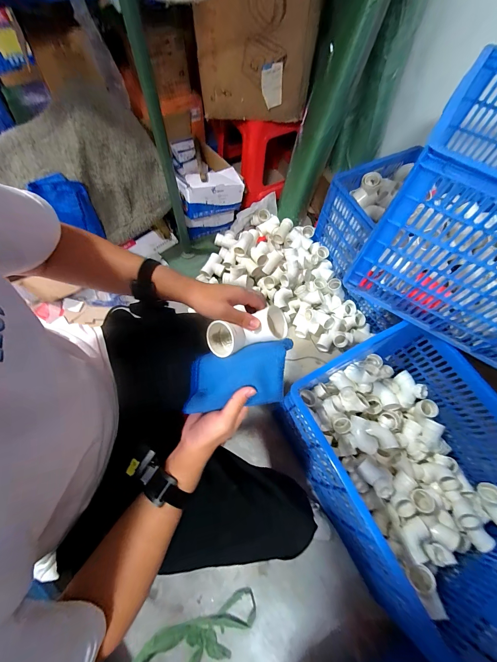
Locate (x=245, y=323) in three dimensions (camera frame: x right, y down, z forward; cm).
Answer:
(-0.5, -1.2, 40.6)

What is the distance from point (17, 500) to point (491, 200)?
2.431 feet

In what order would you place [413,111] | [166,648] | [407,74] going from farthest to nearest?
[413,111] > [407,74] > [166,648]

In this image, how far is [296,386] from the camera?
0.716 meters

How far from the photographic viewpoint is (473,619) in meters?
0.618

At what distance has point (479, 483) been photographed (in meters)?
0.809

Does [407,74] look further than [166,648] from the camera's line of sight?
Yes

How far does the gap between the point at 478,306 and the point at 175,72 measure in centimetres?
134.2

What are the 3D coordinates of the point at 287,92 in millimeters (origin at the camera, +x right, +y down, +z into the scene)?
(136, -826, 937)

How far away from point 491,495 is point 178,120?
1.805 m

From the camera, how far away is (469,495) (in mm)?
812

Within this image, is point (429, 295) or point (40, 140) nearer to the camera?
point (429, 295)

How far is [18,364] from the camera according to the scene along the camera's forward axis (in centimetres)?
26.0

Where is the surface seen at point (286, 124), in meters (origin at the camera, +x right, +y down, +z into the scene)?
(0.149, -0.808, 1.057)

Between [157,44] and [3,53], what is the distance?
949 mm

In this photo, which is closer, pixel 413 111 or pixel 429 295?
pixel 429 295

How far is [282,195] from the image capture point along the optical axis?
129.5 centimetres

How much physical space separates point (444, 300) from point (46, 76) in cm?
151.2

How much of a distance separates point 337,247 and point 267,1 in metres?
0.751

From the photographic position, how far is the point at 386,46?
2.831ft

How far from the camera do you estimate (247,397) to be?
368 millimetres

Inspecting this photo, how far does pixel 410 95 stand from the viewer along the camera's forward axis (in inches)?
43.80

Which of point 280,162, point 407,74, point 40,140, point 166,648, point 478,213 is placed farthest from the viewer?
point 280,162
